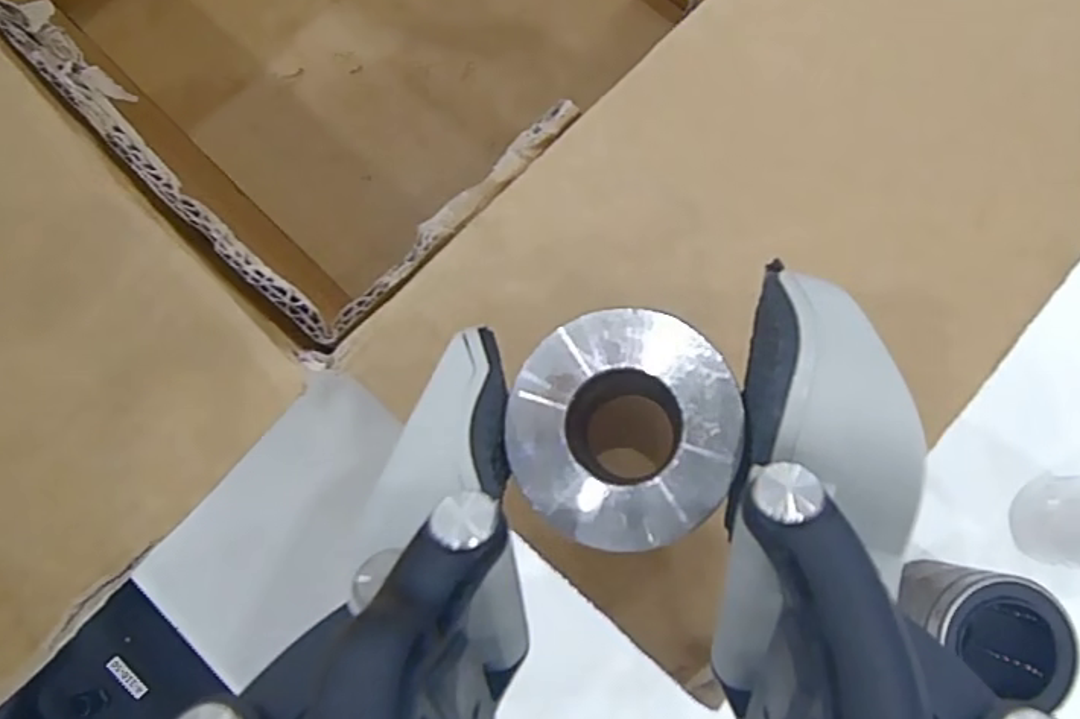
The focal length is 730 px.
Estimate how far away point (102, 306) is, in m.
0.169
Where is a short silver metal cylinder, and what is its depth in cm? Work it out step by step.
Location: (624, 415)
Edges: (624, 309), (624, 551)
Apparent span = 551 − 309 = 242 px
Real span ≈ 3.7 cm
Distance from the camera = focal length × real span ÷ apparent span = 730 × 3.7 ÷ 242 = 11.2 cm
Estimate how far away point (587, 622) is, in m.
0.307
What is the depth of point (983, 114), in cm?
19.2
